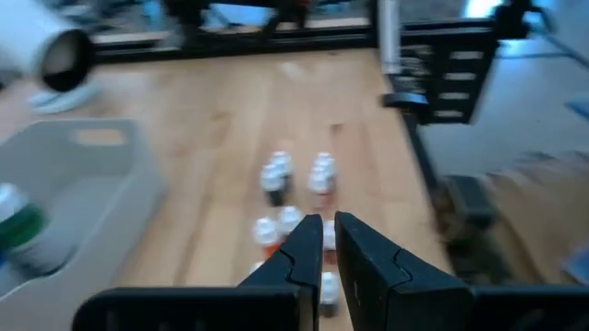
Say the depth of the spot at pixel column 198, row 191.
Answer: Approximately 0.325 meters.
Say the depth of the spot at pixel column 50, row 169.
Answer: Approximately 0.330 meters.
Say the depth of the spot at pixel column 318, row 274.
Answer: Approximately 0.064 meters.
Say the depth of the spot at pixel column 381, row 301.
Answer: Approximately 0.063 meters.
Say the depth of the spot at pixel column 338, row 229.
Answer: Approximately 0.097 meters.
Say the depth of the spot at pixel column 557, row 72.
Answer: Approximately 1.818 meters.
